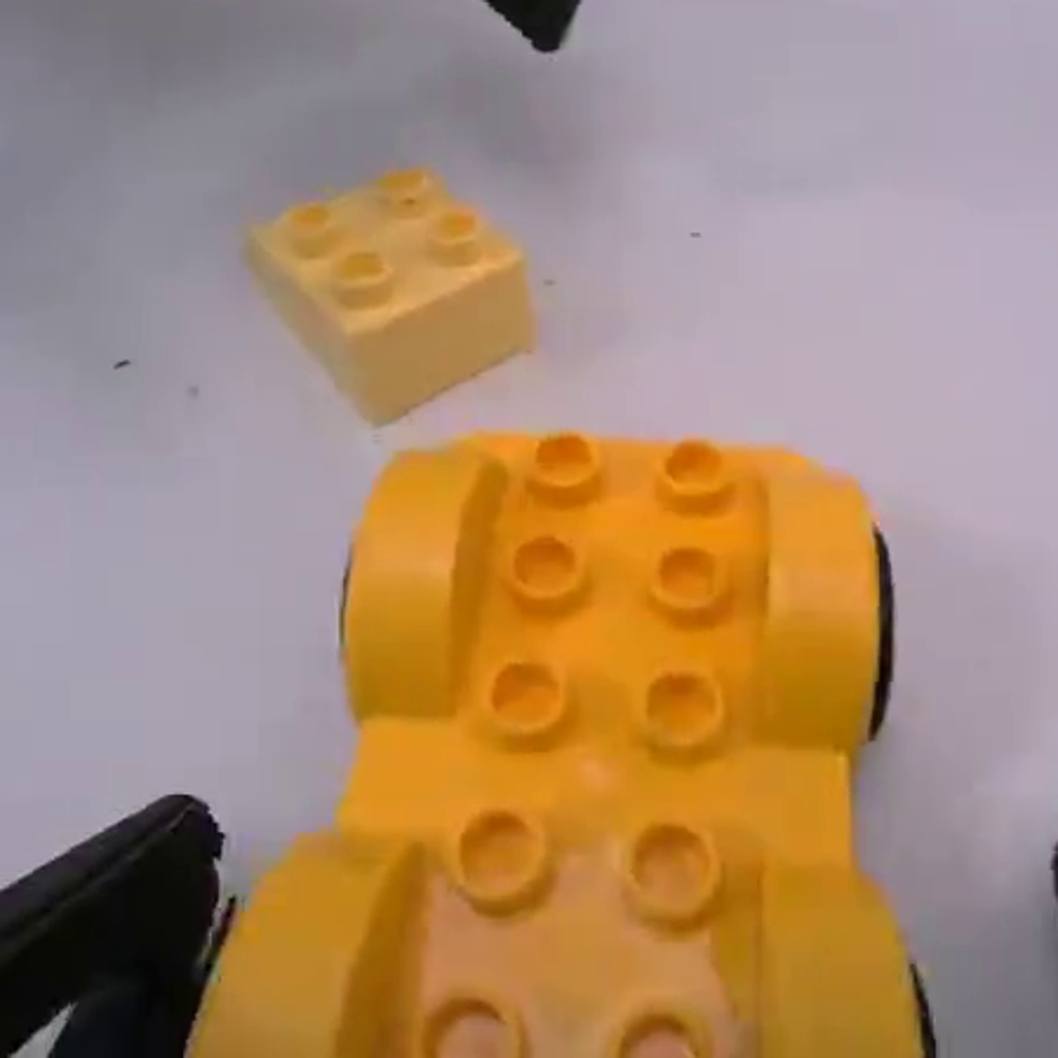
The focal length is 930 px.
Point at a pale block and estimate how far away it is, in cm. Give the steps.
Pixel: (400, 280)
Opposite edges: (299, 337), (498, 231)
Span in the image = sqrt((498 - 299)**2 + (337 - 231)**2) = 225 px
Real span ~ 3.8 cm
Distance = focal length * real span / span in the image = 930 * 3.8 / 225 = 15.7 cm
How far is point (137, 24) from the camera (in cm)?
24.3
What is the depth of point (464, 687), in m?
0.097
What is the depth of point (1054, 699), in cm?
12.1
